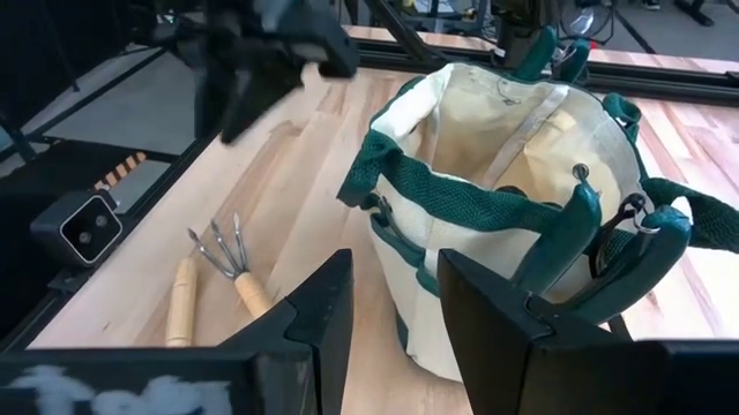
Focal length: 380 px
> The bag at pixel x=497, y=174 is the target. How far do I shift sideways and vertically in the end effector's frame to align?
Right by 9.6 cm, down by 3.0 cm.
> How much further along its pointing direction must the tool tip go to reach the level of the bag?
20.6 cm.
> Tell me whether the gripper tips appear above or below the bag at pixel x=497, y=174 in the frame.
Below.
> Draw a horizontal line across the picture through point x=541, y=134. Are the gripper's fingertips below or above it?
Below.
